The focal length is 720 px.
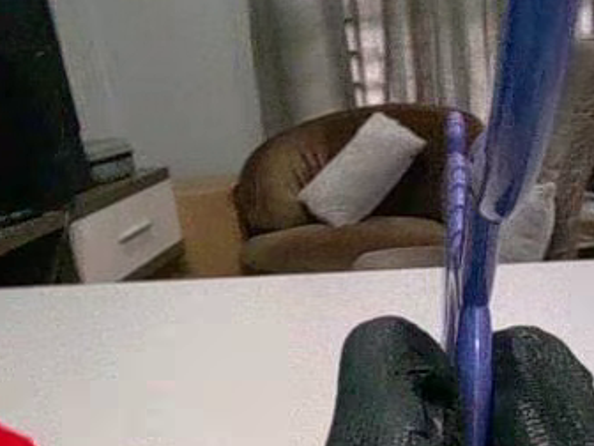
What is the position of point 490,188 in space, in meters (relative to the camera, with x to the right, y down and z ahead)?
(0.021, -0.004, 0.074)

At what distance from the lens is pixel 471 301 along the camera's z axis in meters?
0.087

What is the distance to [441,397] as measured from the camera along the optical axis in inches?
2.87

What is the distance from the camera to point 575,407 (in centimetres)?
7.1

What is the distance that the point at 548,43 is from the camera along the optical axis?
6.1 centimetres

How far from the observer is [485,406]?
0.076 meters

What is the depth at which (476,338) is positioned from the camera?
0.271 feet

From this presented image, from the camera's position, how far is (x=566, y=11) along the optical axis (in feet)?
0.199

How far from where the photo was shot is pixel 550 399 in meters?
0.072

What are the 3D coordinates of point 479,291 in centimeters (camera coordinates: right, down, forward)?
(2.3, 0.8, 8.6)

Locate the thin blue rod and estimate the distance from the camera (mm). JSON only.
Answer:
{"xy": [534, 48], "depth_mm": 62}
